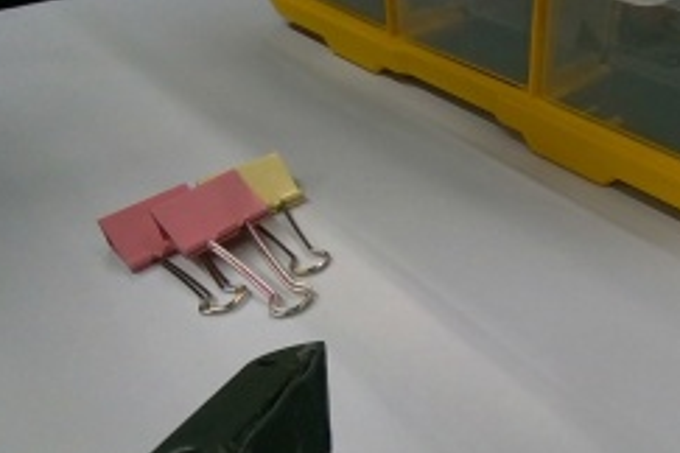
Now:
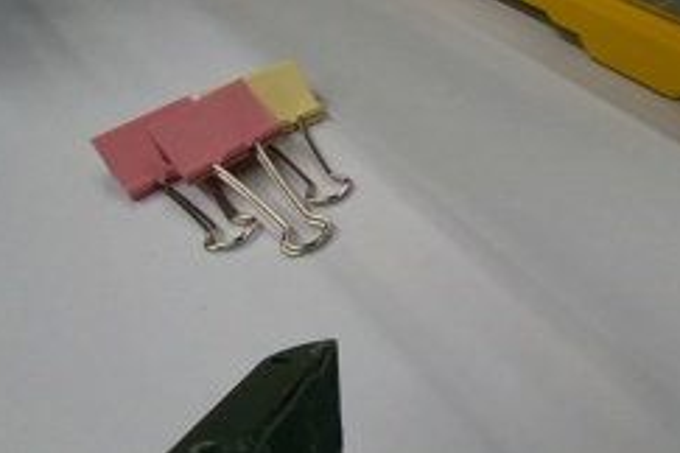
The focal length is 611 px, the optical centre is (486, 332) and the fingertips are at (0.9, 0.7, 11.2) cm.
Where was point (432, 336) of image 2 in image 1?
[403, 383]
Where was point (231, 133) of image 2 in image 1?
[224, 214]
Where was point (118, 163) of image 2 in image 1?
[121, 240]
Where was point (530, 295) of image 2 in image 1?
[488, 348]
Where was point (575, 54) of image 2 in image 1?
[519, 149]
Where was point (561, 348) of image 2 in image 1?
[517, 392]
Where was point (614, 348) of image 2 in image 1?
[562, 391]
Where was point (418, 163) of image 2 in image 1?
[387, 240]
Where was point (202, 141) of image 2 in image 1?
[199, 220]
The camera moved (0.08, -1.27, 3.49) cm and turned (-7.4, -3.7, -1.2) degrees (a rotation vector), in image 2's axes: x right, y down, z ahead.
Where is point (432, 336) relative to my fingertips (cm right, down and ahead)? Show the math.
Match in image 1: (403, 383)
Lens distortion: small
Corrected for the turn = (403, 383) rotated by (7.4, 3.7, 1.2) degrees = (443, 303)
Shift in y = 303 − 336 = -33 px
Pixels from centre = 303 − 332 = -29 px
Depth = (focal length × move down − pixels from centre × move ahead) / shift = (611 × (-1.27) − (-29) × 3.49) / (-33) = (-775.97 − (-101.21)) / (-33) = -674.76 / (-33) = 20.4 cm
Right of the camera = (x − centre x) × depth / focal length = (432 − 486) × 20.4 / 611 = -1.8 cm
Down from the camera = (y − centre y) × depth / focal length = (336 − 332) × 20.4 / 611 = 0.1 cm
Offset = (right, down, depth) − fingertips = (-1.8, 0.1, 20.4) − (0.9, 0.7, 11.2) = (-2.7, -0.6, 9.2) cm
Between the fingers? no
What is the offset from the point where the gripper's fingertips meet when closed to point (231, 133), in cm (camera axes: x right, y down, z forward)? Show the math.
Match in image 1: (224, 214)
Lens distortion: small
Corrected for the turn = (224, 214) rotated by (7.4, 3.7, 1.2) degrees = (265, 129)
Shift in x = 265 − 231 = 34 px
Pixels from centre = 265 − 486 = -221 px
Depth = (focal length × move right − pixels from centre × move ahead) / shift = (611 × 0.08 − (-221) × 3.49) / 34 = (48.88 − (-771.29)) / 34 = 820.17 / 34 = 24.1 cm
Right of the camera = (x − centre x) × depth / focal length = (231 − 486) × 24.1 / 611 = -10.1 cm
Down from the camera = (y − centre y) × depth / focal length = (133 − 332) × 24.1 / 611 = -7.8 cm
Offset = (right, down, depth) − fingertips = (-10.1, -7.8, 24.1) − (0.9, 0.7, 11.2) = (-11.0, -8.5, 12.9) cm
Between the fingers? no
